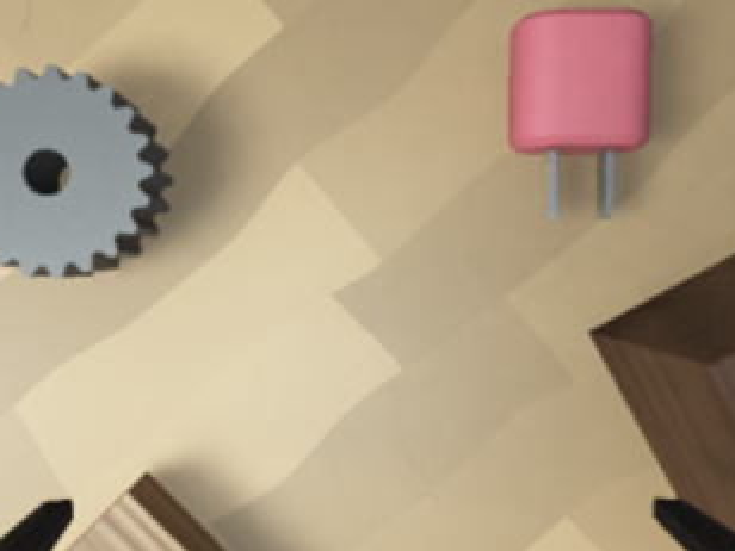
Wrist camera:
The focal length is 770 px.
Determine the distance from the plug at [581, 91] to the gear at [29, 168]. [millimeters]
122 millimeters

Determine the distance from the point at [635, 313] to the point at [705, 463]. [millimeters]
39 millimeters

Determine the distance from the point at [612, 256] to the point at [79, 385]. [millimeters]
135 millimeters

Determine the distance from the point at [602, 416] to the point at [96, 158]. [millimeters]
134 millimeters

